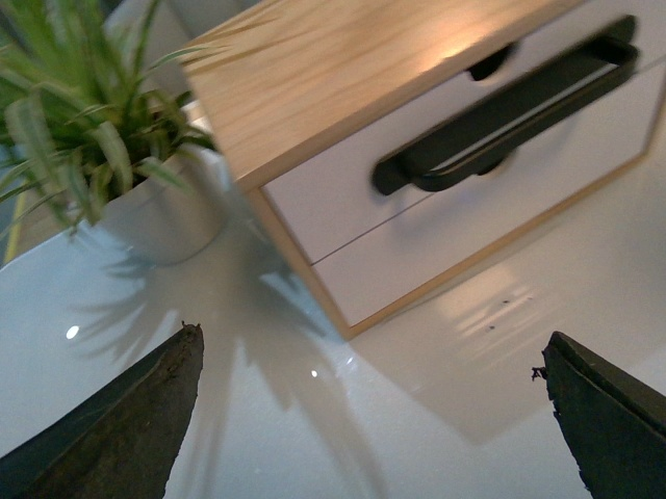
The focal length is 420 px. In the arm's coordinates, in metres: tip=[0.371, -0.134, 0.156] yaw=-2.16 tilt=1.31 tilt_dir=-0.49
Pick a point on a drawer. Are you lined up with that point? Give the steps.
Drawer: at (333, 199)
Spot straight below the gripper: below the image
Error right in the image ~ -0.035 m
Error up in the image ~ 0.159 m
Image right, in the arm's axes = (cos(yaw), sin(yaw)) = (cos(-2.16), sin(-2.16)) = (-0.556, -0.831)
Image up, in the arm's axes = (-sin(yaw), cos(yaw)) = (0.831, -0.556)
Move = error right * image right + error up * image up = -0.035 * (-0.556, -0.831) + 0.159 * (0.831, -0.556) = (0.152, -0.059) m
Goal = tip + move = (0.371, -0.134) + (0.152, -0.059) = (0.523, -0.193) m
Distance to move = sqrt(0.152**2 + (-0.059)**2) = 0.163 m
Lined up (within 0.02 m)? 0.163 >= 0.02, so no
